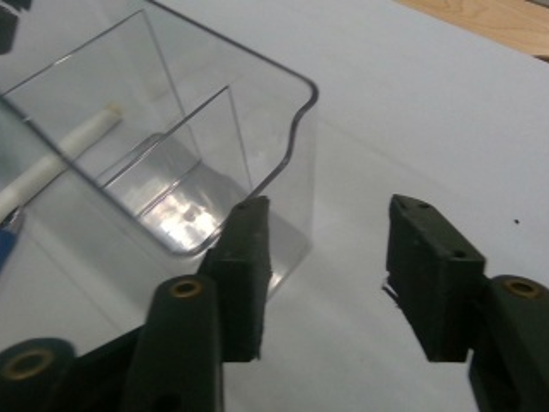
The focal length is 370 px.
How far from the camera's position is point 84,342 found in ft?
0.583

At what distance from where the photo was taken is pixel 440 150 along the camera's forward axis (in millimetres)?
216

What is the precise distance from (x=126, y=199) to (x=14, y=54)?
0.176m

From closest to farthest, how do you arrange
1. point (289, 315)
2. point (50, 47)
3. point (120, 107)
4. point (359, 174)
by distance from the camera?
point (289, 315) → point (359, 174) → point (120, 107) → point (50, 47)

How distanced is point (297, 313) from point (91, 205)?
13.2 cm

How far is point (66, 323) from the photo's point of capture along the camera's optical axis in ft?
0.600

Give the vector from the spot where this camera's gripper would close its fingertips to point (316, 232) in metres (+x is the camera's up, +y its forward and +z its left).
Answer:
(-0.008, 0.084, -0.007)

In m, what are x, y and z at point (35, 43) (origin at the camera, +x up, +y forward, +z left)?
(0.126, 0.298, 0.185)

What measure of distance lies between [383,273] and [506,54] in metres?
0.191

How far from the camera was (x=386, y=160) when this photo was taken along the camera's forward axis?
0.215 meters

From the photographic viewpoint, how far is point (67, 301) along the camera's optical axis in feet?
0.620

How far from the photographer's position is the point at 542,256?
0.178 m

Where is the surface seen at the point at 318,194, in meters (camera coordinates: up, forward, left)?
(0.006, 0.208, -0.025)

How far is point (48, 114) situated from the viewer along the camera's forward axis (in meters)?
0.227

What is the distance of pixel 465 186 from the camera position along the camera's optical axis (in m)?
0.202

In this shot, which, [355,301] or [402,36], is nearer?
[355,301]

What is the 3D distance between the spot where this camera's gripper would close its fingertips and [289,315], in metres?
0.078

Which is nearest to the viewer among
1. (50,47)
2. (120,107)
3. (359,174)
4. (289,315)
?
(289,315)

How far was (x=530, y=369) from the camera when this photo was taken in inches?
1.95

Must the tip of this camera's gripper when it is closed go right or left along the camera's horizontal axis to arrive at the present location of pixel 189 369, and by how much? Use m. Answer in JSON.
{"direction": "left", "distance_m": 0.027}

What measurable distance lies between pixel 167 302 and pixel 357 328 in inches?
4.88

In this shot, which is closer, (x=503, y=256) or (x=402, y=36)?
(x=503, y=256)

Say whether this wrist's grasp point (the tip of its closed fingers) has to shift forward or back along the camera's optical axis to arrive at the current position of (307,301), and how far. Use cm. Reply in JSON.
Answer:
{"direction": "forward", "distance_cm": 6.6}

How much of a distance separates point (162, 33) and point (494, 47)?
231 mm

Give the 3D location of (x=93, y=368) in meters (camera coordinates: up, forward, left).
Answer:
(-0.027, 0.063, 0.029)
